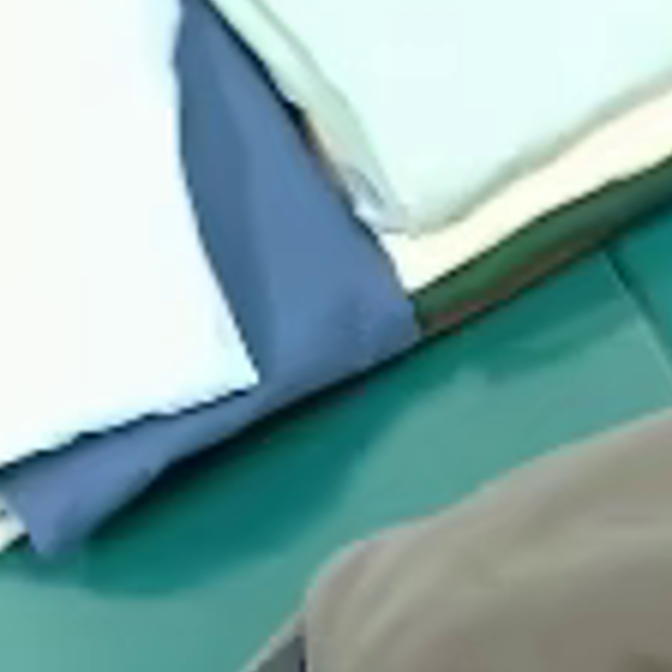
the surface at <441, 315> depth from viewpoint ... 22.6 inches
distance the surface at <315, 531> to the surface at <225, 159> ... 6.2 inches
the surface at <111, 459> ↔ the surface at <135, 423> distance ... 0.7 inches
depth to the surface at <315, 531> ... 21.7 inches
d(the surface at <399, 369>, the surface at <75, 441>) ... 5.5 inches
